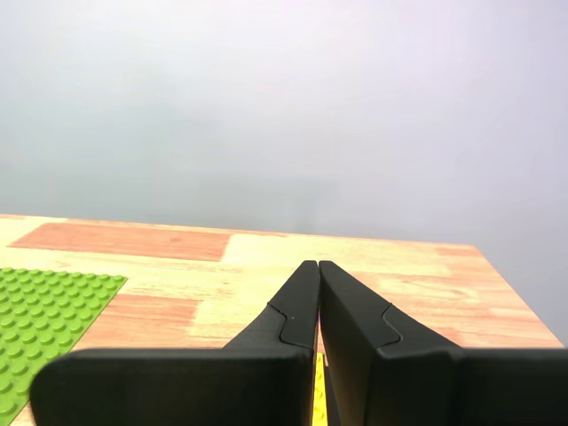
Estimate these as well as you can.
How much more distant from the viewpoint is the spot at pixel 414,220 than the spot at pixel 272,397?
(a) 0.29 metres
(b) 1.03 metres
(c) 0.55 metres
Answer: b
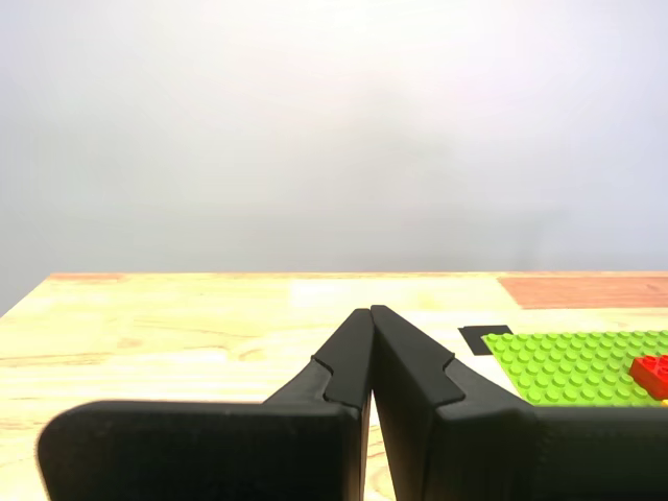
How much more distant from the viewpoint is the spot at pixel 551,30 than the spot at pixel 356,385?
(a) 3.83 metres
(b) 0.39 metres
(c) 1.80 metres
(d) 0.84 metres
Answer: d
